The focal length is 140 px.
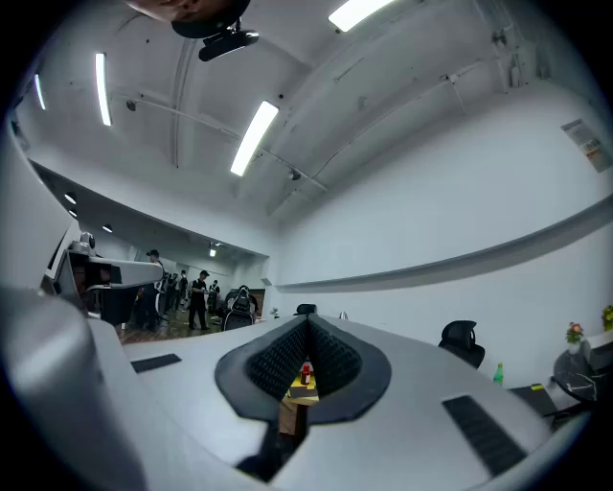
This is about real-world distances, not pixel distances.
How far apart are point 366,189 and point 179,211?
134.76 inches

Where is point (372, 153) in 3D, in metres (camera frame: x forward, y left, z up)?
(1.760, -0.916, 1.285)

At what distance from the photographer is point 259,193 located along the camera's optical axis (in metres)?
3.129

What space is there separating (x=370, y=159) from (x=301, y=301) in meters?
2.517

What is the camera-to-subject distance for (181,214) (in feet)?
7.722

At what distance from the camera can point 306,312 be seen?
2043 mm

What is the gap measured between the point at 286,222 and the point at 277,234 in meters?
0.380

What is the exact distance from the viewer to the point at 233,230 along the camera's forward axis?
2962mm

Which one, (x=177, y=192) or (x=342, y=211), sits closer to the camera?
(x=342, y=211)

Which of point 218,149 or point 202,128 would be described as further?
point 218,149

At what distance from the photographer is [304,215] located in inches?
116.07

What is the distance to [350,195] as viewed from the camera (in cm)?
201.1

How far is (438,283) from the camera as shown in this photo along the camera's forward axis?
964mm

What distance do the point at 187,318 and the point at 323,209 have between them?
18.333 feet

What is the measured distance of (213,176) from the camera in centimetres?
282.7

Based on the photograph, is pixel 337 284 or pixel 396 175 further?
pixel 337 284

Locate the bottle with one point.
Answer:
(307, 371)

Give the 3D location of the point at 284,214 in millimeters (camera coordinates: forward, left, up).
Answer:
(3446, 546, 732)
